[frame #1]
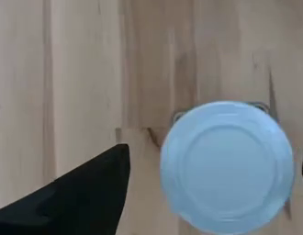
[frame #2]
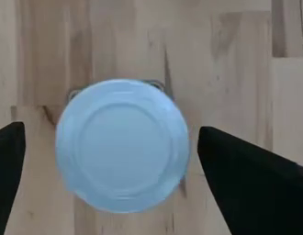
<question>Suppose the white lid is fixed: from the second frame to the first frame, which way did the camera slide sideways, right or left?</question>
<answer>left</answer>
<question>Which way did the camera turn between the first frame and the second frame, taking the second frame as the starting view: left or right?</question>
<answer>left</answer>
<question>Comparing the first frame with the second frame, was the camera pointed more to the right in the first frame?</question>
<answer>no</answer>
